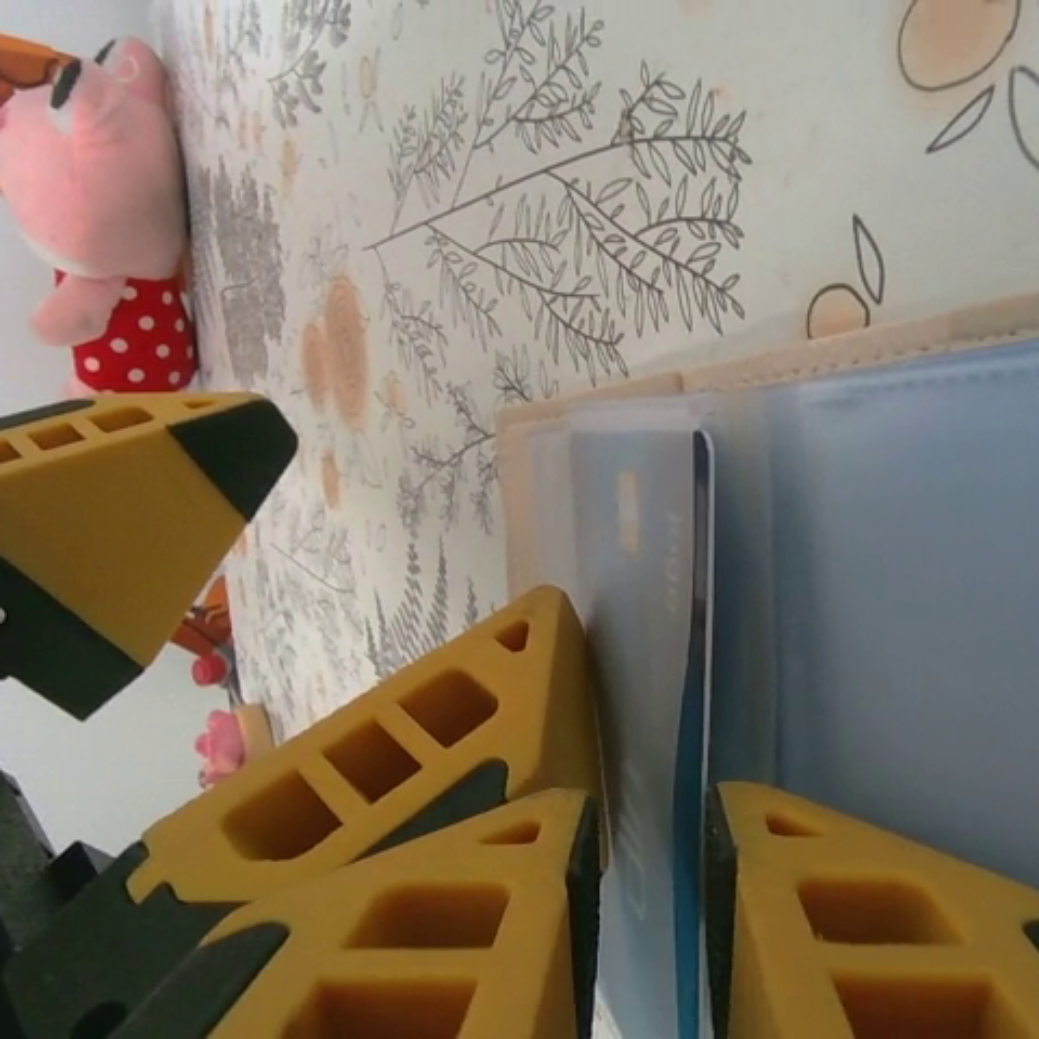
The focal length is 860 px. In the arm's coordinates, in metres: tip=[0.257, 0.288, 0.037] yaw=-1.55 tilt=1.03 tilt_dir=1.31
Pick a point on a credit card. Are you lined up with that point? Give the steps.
Credit card: at (667, 650)
Where the gripper would land, going straight down: (792, 777)
Error right in the picture ≈ -0.019 m
Error up in the picture ≈ 0.011 m
Picture right, in the arm's axes = (cos(yaw), sin(yaw)) = (cos(-1.55), sin(-1.55)) = (0.021, -1.000)
Picture up, in the arm's axes = (-sin(yaw), cos(yaw)) = (1.000, 0.021)
Move = error right × picture right + error up × picture up = -0.019 × (0.021, -1.000) + 0.011 × (1.000, 0.021) = (0.011, 0.019) m
Target = tip + move = (0.257, 0.288) + (0.011, 0.019) = (0.268, 0.307) m
Length of the move = √(0.011² + 0.019²) = 0.022 m
Lined up (within 0.02 m)? 0.022 ≥ 0.02, so no
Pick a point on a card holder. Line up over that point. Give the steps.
Card holder: at (1035, 607)
Where the gripper would land, going straight down: (792, 777)
Error right in the picture ≈ 0.028 m
Error up in the picture ≈ 0.028 m
Picture right, in the arm's axes = (cos(yaw), sin(yaw)) = (cos(-1.55), sin(-1.55)) = (0.021, -1.000)
Picture up, in the arm's axes = (-sin(yaw), cos(yaw)) = (1.000, 0.021)
Move = error right × picture right + error up × picture up = 0.028 × (0.021, -1.000) + 0.028 × (1.000, 0.021) = (0.029, -0.027) m
Target = tip + move = (0.257, 0.288) + (0.029, -0.027) = (0.286, 0.261) m
Length of the move = √(0.029² + (-0.027)²) = 0.040 m
Lined up before moving (within 0.02 m)? 0.040 ≥ 0.02, so no
